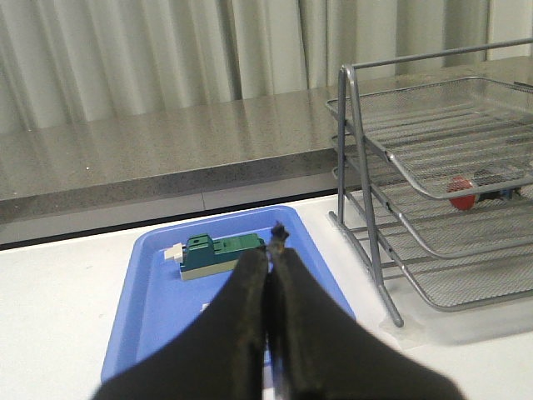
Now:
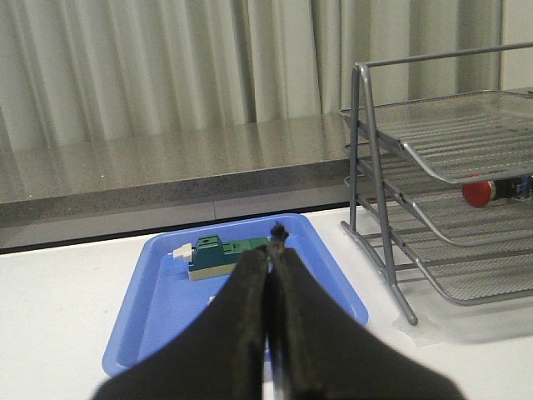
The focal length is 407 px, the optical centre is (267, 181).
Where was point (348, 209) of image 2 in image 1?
[336, 199]
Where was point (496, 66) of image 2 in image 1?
[484, 37]
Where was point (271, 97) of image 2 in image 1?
[256, 73]
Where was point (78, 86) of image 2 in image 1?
[55, 65]
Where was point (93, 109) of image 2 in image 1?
[73, 89]
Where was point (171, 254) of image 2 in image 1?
[162, 252]
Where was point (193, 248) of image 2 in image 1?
[184, 248]
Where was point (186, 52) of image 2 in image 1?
[166, 28]
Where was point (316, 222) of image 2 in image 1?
[303, 213]
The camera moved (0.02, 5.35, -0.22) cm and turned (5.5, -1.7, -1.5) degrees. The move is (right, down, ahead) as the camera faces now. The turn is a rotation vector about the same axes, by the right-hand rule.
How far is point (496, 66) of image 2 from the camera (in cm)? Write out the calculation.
Same point in image 1: (484, 37)
Lens distortion: small
With the camera's turn undone = (484, 37) rotated by (-5.5, 1.7, 1.5) degrees = (497, 83)
Shift in y = 83 - 66 = 17 px
Pixels from centre = 83 - 181 = -98 px
Depth = (focal length * move down - pixels from centre * move ahead) / shift = (407 * 5.35 - (-98) * (-0.22)) / 17 = (2177.45 - 21.56) / 17 = 2155.89 / 17 = 126.8 cm
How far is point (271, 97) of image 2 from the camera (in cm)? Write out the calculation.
Same point in image 1: (256, 73)
Lens distortion: small
With the camera's turn undone = (256, 73) rotated by (-5.5, 1.7, 1.5) degrees = (270, 114)
Shift in y = 114 - 97 = 17 px
Pixels from centre = 114 - 181 = -67 px
Depth = (focal length * move down - pixels from centre * move ahead) / shift = (407 * 5.35 - (-67) * (-0.22)) / 17 = (2177.45 - 14.74) / 17 = 2162.71 / 17 = 127.2 cm
